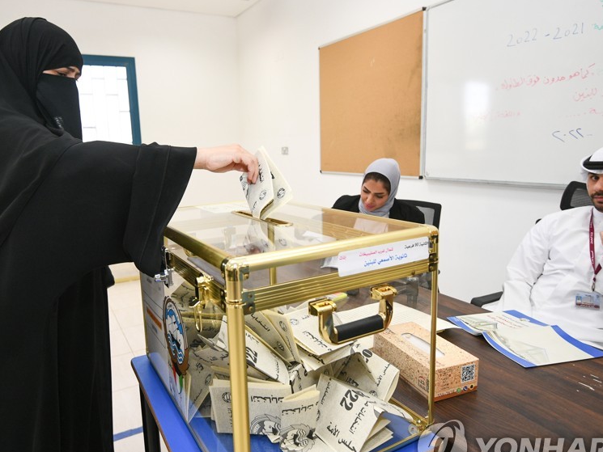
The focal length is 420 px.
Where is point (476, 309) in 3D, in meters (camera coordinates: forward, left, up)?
(1.49, -0.61, -0.29)

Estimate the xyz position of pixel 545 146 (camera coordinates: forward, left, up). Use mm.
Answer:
(2274, -1302, 424)

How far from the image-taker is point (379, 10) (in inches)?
126

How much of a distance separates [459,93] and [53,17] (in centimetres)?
420

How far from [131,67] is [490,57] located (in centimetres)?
399

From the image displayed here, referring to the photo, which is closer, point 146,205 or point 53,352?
point 146,205

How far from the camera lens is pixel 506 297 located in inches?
77.5

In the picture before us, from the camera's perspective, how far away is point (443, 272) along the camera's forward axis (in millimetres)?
3037

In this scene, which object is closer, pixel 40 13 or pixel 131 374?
pixel 131 374

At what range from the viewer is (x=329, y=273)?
2.18ft

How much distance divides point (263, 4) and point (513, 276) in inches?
160

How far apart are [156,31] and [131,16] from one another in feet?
0.99

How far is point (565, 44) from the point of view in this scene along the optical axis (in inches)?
84.0

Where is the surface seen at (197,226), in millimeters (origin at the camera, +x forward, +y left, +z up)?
(940, 232, 0)

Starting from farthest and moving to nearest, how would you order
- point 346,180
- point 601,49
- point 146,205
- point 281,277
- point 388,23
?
point 346,180 → point 388,23 → point 601,49 → point 146,205 → point 281,277

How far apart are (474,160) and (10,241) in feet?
8.19

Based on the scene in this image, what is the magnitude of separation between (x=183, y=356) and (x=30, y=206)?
41 cm

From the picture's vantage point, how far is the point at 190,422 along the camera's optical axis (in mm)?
865

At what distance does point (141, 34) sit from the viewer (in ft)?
15.9

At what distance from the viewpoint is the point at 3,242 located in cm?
85

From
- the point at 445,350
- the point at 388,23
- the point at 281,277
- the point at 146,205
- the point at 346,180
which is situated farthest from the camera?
the point at 346,180

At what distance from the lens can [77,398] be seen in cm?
112

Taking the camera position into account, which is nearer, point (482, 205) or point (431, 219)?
point (431, 219)
